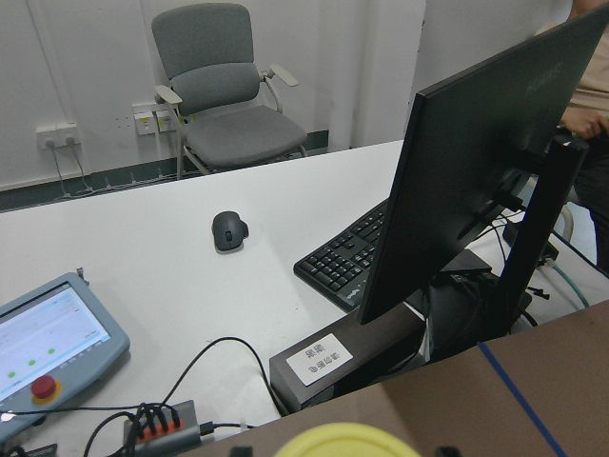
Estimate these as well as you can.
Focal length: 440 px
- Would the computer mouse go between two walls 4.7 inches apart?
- yes
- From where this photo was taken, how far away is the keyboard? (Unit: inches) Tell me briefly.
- Its depth is about 31.9 inches.
